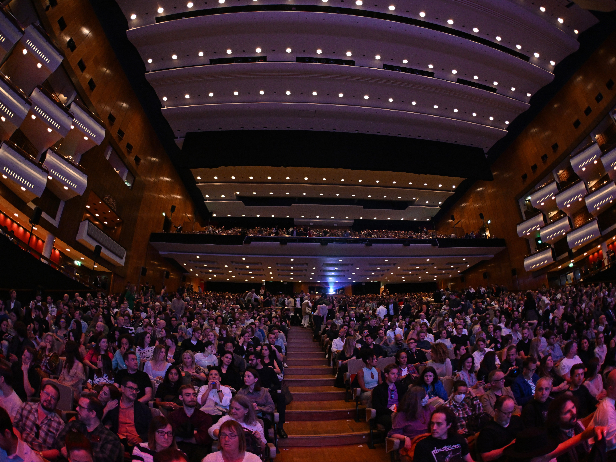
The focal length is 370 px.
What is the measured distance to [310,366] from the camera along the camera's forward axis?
7.39m

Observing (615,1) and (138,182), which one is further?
(138,182)

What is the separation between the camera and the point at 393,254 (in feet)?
71.3

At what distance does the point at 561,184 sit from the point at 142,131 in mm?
20337

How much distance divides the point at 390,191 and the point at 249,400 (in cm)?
2297

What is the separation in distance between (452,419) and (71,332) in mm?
6209

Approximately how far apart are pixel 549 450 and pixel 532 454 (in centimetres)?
10

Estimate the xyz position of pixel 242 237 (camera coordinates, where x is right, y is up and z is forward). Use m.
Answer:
(-3.61, -0.38, 20.06)

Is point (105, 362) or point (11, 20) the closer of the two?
point (105, 362)

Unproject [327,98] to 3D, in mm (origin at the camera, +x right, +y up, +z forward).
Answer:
(937, 6262, 17312)

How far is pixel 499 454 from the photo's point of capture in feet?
8.77

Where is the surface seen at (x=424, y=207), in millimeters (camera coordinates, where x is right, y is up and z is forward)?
(8529, 1739, 26781)

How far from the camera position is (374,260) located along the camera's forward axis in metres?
22.5

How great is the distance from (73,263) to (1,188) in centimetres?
559

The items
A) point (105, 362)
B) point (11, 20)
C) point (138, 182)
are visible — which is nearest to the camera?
point (105, 362)

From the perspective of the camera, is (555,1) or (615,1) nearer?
(615,1)

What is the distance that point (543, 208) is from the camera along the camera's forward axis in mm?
18141

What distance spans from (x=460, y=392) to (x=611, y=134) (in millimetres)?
15816

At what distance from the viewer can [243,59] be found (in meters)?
15.6

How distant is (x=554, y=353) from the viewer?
6.19m

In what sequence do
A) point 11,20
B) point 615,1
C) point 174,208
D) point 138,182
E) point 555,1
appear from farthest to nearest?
1. point 174,208
2. point 138,182
3. point 555,1
4. point 615,1
5. point 11,20

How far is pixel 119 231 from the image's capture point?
16875 millimetres

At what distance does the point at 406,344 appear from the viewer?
22.1ft
